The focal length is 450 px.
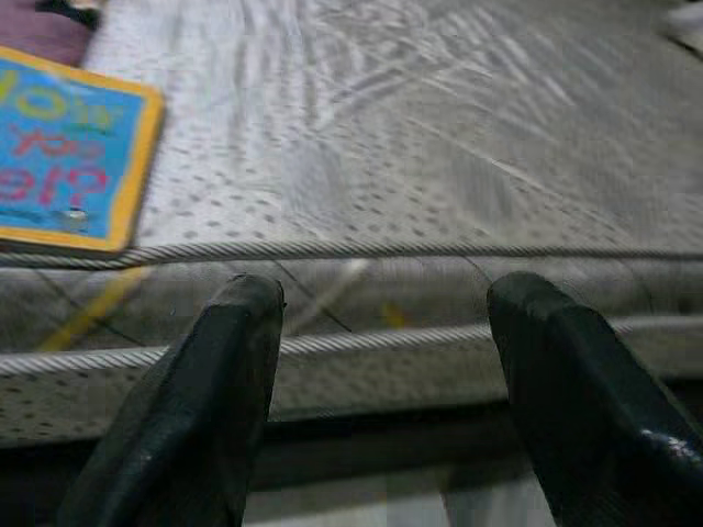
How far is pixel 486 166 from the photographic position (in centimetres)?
42.4

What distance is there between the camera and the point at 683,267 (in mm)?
391

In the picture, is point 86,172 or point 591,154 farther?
point 591,154

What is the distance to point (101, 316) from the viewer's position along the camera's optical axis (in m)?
0.275

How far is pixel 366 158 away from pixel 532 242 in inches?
6.13

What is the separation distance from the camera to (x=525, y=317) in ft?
0.274

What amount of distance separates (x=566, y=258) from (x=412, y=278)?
0.135 m

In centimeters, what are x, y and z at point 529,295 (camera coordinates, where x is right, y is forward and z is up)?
(3.4, 8.5, -0.7)

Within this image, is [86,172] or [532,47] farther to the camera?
[532,47]

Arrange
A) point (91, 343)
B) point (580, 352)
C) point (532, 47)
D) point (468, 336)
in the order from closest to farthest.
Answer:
point (580, 352) < point (91, 343) < point (468, 336) < point (532, 47)

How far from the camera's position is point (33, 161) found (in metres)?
0.287

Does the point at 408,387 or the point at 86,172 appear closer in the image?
the point at 86,172

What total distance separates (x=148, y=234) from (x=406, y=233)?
18.0cm

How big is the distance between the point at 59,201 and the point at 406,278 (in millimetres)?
230

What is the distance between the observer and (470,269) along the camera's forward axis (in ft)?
1.106

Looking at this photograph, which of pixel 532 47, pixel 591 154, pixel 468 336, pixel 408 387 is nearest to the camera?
pixel 468 336

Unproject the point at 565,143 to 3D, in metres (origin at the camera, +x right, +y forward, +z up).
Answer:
(0.231, 0.486, 0.126)

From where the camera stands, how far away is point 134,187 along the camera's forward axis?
12.04 inches

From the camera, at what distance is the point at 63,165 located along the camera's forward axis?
11.61 inches

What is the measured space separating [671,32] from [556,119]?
1.885 feet

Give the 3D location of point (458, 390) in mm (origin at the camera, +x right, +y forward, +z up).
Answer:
(104, 439, -129)

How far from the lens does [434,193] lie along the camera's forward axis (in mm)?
379

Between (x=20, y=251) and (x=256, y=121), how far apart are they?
0.215 meters
